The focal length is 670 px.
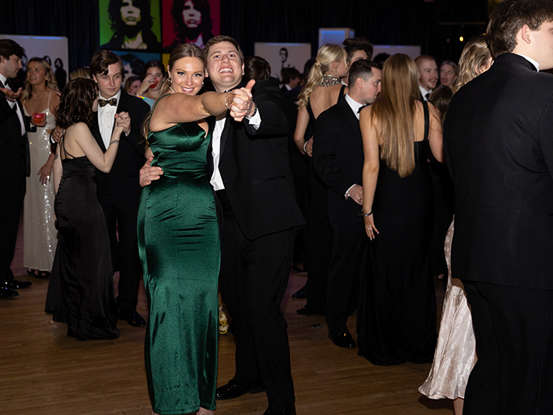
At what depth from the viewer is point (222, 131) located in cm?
297

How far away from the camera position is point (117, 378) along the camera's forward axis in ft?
11.9

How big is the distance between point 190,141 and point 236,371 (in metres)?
1.36

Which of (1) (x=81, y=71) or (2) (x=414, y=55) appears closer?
(1) (x=81, y=71)

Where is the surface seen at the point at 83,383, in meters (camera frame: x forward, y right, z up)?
(3.57, -1.03, -0.94)

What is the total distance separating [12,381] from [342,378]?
70.2 inches

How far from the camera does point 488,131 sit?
2.19 metres

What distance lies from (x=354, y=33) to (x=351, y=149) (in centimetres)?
1233

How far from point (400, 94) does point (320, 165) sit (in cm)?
76

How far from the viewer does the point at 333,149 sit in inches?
164

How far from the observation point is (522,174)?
7.00ft

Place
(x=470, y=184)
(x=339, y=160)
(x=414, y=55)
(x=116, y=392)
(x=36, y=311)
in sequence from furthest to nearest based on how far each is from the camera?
(x=414, y=55)
(x=36, y=311)
(x=339, y=160)
(x=116, y=392)
(x=470, y=184)

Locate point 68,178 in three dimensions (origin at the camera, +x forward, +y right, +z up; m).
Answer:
(4.31, -1.35, 0.19)

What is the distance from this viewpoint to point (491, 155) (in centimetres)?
218

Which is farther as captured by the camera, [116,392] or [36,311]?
[36,311]

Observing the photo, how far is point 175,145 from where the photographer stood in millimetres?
2801

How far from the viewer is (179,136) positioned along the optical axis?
2.79 metres

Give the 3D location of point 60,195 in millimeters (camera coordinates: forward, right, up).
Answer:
(4342, -1413, 81)

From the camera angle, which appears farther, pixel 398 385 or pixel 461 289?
pixel 398 385

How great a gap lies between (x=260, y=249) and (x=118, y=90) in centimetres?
219

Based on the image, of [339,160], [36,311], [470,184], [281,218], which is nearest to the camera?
[470,184]

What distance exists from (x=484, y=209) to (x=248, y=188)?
108 centimetres

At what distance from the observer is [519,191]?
7.01 feet
